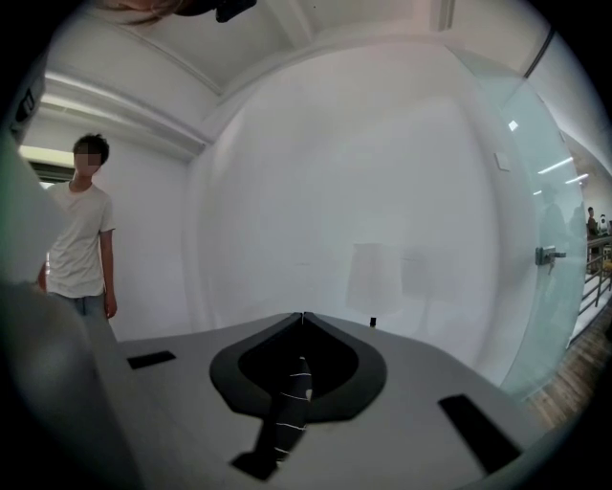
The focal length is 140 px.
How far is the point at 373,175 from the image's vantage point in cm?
53.3

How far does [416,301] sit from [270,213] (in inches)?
30.54

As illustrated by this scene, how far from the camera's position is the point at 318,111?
0.613 m

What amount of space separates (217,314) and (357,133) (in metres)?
1.430

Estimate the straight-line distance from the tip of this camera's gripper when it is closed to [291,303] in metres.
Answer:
0.627

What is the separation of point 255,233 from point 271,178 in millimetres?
312

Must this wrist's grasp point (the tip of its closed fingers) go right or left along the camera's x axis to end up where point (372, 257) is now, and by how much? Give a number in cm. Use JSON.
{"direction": "right", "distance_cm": 16.7}

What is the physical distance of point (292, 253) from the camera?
0.677 meters

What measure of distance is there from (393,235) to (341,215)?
222 millimetres

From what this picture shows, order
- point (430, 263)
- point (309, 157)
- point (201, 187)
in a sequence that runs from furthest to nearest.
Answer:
point (201, 187), point (309, 157), point (430, 263)

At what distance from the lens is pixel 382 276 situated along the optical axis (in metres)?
0.318

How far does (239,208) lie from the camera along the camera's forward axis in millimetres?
814

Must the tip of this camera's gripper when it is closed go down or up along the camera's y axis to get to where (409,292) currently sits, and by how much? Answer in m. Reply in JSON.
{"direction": "down", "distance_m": 0.134}

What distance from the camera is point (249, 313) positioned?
79.8 cm

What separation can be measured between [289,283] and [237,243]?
1.338 feet

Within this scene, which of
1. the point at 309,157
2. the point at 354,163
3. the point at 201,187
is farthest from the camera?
the point at 201,187

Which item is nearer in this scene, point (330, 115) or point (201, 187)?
point (330, 115)

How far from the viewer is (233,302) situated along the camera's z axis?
2.785 ft

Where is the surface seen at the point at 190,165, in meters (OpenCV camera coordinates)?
(-1.176, -0.807, 1.126)

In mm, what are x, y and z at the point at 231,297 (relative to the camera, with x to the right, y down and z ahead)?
(-489, 344, 854)

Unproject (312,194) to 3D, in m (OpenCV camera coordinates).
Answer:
(0.025, -0.226, 0.636)

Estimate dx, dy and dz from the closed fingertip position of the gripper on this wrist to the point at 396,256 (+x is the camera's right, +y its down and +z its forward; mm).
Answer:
(224, -25, 211)

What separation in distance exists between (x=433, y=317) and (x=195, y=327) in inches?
72.45

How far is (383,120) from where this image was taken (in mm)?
496

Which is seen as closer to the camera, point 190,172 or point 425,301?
point 425,301

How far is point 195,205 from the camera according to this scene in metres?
1.039

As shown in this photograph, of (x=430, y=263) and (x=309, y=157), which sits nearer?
(x=430, y=263)
